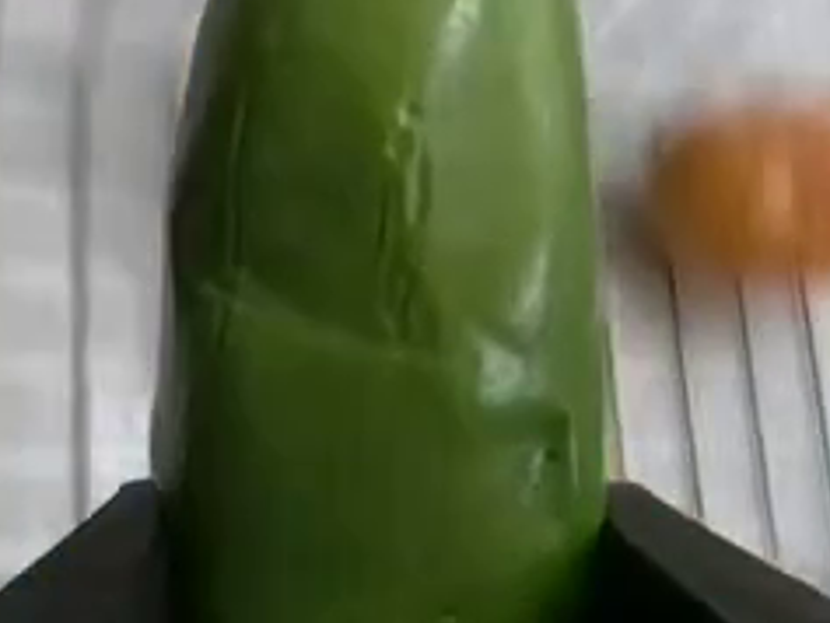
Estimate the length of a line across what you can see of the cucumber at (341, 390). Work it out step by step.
True span ≈ 3.7 cm
Endpoints: (158, 403), (605, 373)
Apparent span = √((605 - 158)² + (403 - 373)²) = 448 px
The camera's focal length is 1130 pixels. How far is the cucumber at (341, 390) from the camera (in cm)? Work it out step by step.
Depth = focal length × true span / apparent span = 1130 × 3.7 / 448 = 9.3 cm
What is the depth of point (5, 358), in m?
0.302
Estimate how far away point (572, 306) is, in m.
0.090
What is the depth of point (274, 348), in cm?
8.7
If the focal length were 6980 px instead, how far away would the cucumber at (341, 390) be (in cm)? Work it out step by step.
Depth = focal length × true span / apparent span = 6980 × 3.7 / 448 = 57.6 cm
